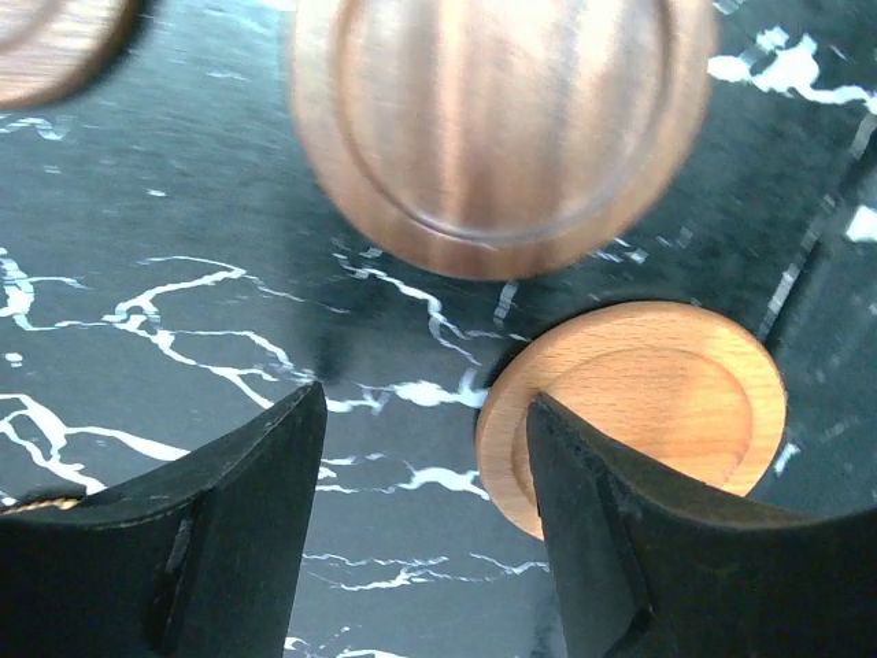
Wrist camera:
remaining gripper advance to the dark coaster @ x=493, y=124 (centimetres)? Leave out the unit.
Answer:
2.8
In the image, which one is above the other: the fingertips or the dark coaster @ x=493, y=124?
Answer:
the dark coaster @ x=493, y=124
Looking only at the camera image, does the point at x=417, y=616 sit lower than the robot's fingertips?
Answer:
yes
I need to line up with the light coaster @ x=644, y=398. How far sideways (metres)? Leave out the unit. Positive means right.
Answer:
0.064
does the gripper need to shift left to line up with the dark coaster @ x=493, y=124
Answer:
no
